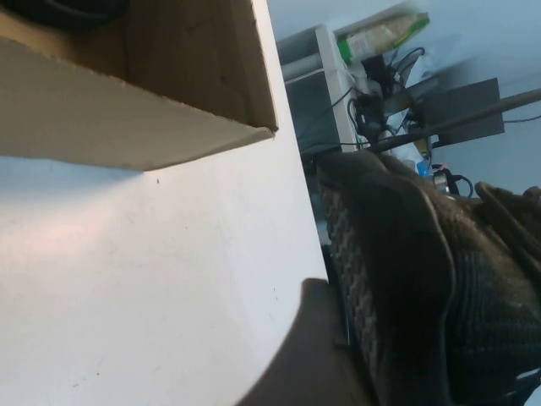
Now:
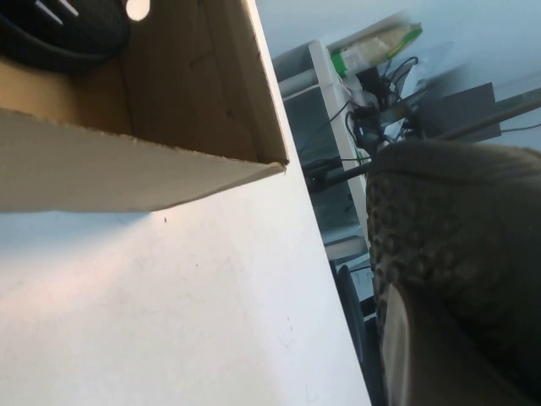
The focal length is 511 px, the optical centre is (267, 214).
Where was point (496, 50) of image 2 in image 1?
[503, 45]
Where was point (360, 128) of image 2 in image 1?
[362, 115]
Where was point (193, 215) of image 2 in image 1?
[185, 179]
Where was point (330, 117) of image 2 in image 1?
[333, 103]
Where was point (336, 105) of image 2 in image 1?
[340, 91]
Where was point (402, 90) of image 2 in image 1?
[407, 80]
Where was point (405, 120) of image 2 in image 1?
[408, 111]
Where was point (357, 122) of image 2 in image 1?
[360, 109]
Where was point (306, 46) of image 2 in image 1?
[313, 30]
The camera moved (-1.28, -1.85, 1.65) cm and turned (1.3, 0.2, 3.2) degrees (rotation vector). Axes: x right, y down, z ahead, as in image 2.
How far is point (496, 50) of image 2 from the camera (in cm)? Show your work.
Match in image 1: (503, 45)
Lens distortion: small
Corrected for the turn = (503, 45) rotated by (-1.3, -0.2, -3.2) degrees = (490, 45)
Disparity in x = 490 - 496 = -6 px, too small to triangulate
Depth ≈ 168.1 cm
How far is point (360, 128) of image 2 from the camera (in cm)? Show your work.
Match in image 1: (362, 115)
Lens distortion: small
Corrected for the turn = (362, 115) rotated by (-1.3, -0.2, -3.2) degrees = (354, 122)
Disparity in x = 354 - 360 = -6 px, too small to triangulate
Depth ≈ 136.8 cm
